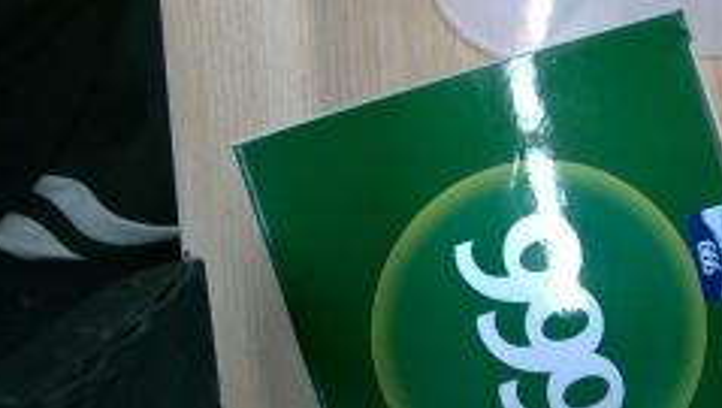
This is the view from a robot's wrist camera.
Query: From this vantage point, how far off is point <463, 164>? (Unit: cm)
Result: 10.5 centimeters.
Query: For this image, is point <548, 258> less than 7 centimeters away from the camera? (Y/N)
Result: N.
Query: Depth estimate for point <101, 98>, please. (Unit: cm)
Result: 27.7 centimeters.
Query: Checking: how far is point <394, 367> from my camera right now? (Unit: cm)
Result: 10.5 centimeters.
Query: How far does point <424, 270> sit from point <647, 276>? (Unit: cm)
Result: 3.7 centimeters.
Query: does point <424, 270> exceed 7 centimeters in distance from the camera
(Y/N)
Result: Y.
